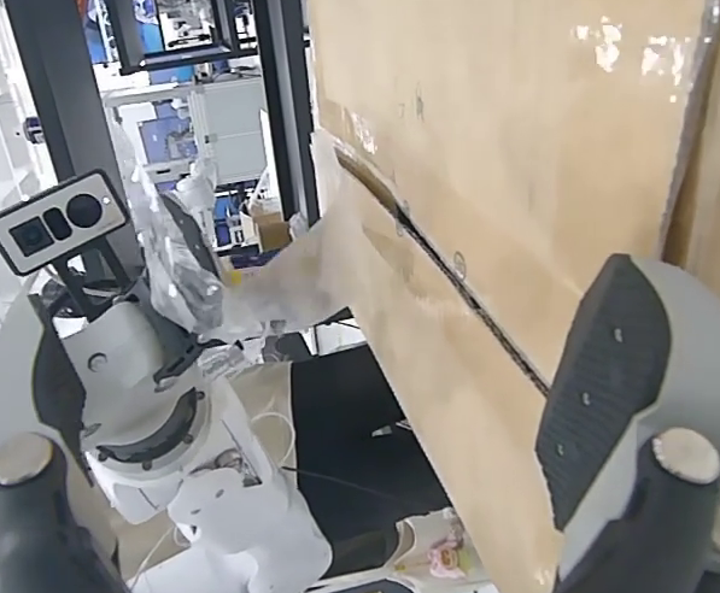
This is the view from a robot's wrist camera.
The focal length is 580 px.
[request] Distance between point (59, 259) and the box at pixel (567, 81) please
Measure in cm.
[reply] Somewhere around 27.9 cm.
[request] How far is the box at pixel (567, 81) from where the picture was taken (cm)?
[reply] Roughly 10.6 cm.
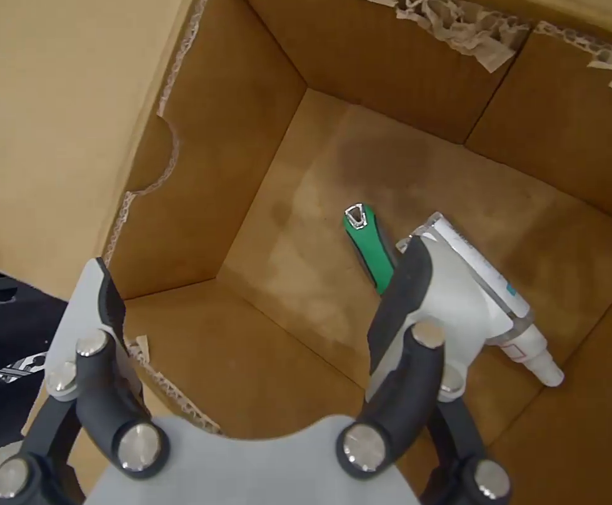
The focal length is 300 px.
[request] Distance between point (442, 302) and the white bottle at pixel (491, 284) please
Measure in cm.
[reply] Somewhere around 15.8 cm.
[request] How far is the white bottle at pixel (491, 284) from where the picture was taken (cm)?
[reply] Roughly 21.5 cm.
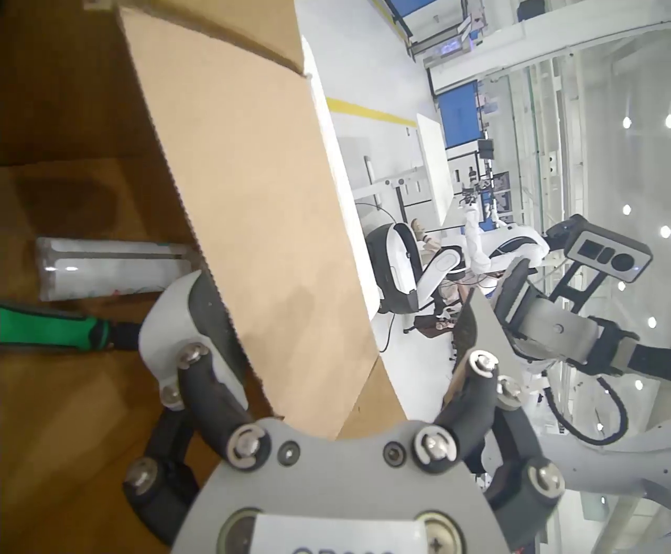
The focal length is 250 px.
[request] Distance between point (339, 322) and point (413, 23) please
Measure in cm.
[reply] Somewhere around 539.3 cm.
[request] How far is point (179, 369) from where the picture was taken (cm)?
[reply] Roughly 7.0 cm.
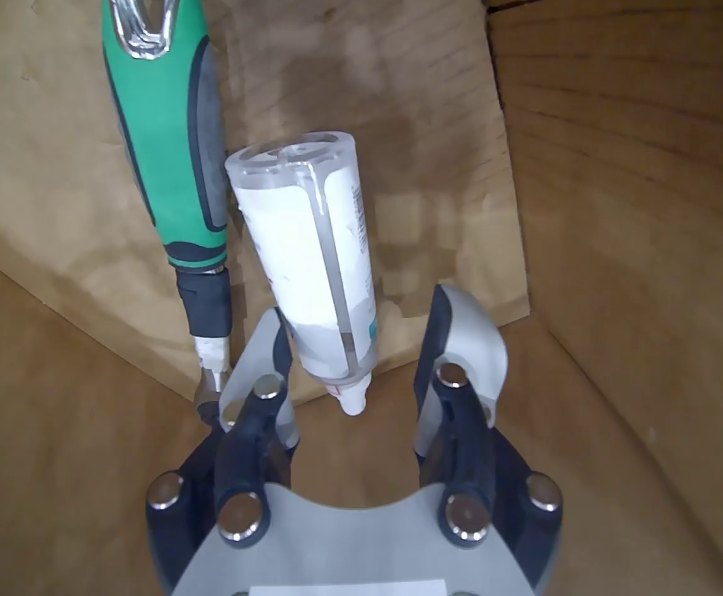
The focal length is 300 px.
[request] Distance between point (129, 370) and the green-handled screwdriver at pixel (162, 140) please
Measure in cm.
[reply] Somewhere around 14.0 cm.
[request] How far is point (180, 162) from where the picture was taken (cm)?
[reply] Roughly 8.8 cm.
